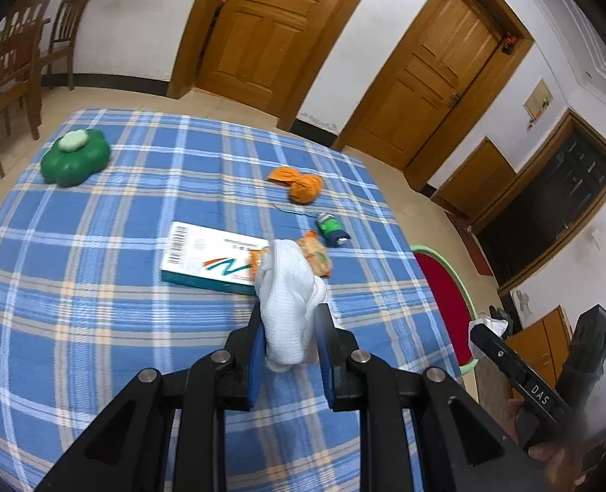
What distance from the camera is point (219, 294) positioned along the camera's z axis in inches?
7.55

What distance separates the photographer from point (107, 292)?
14.6cm

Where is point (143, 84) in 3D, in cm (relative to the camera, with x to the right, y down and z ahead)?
(-116.9, -120.8, 125.4)

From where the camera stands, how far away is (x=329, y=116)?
1.620 meters

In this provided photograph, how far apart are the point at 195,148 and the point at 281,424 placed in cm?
32.6

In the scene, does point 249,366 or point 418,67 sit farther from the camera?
point 418,67

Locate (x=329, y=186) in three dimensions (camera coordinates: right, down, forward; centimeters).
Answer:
(4.0, -9.0, 36.6)

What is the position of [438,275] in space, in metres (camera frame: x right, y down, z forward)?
(0.280, 0.060, 0.453)

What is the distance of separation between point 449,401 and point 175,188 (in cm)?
27.8

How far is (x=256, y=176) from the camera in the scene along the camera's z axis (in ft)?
1.006

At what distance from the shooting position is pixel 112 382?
0.111 meters

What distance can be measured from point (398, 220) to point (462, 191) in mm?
1171

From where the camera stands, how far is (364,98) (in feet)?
4.916

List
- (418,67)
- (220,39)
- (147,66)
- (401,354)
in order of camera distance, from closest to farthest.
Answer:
1. (401,354)
2. (147,66)
3. (220,39)
4. (418,67)

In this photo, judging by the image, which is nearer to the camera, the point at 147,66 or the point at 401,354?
the point at 401,354

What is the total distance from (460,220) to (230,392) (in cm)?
290.1

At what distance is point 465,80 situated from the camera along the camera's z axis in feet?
4.782

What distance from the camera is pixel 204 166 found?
277 millimetres

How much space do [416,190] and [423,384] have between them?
7.870 ft

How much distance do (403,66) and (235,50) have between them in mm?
1296

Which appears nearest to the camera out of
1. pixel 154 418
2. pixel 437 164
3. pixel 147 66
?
pixel 154 418

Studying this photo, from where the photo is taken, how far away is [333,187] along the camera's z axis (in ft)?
1.211

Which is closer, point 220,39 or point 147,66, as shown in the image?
point 147,66
